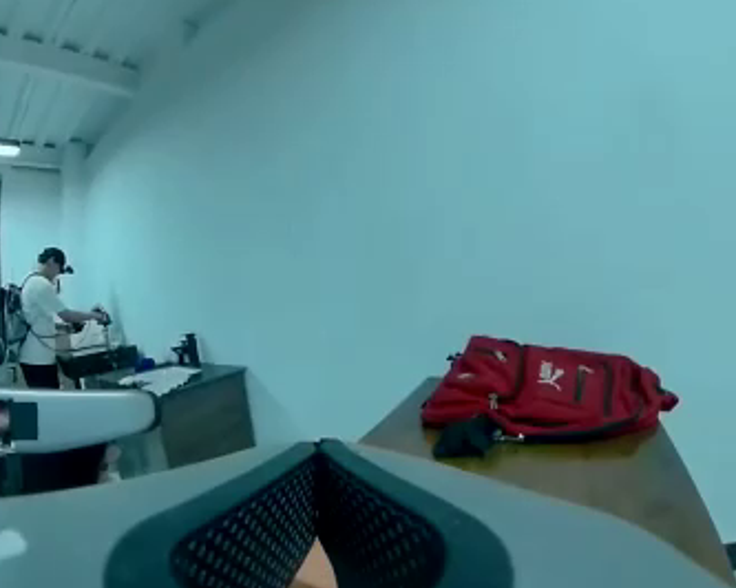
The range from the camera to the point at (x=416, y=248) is 106 cm.
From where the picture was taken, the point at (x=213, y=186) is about 150 cm away.
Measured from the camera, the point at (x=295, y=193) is 127 cm away.
